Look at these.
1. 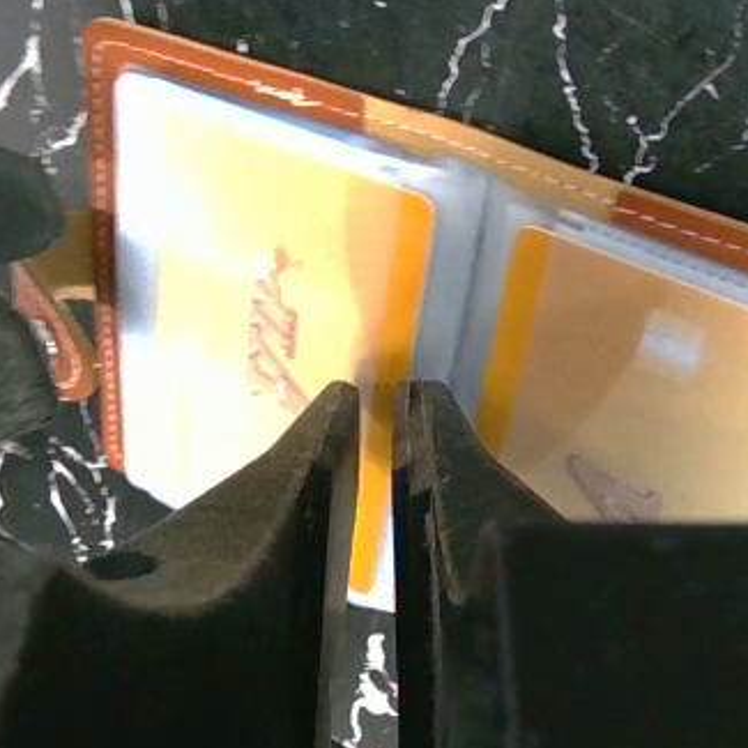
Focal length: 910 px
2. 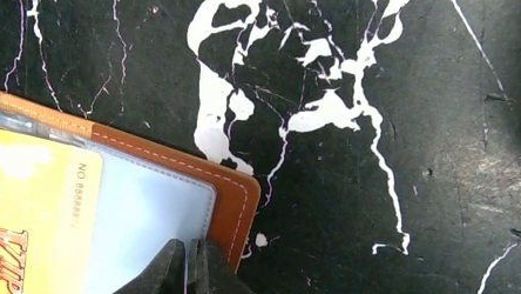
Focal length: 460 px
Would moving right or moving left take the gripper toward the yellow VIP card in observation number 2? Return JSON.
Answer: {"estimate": "left"}
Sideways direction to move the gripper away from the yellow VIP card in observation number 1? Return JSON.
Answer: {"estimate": "left"}
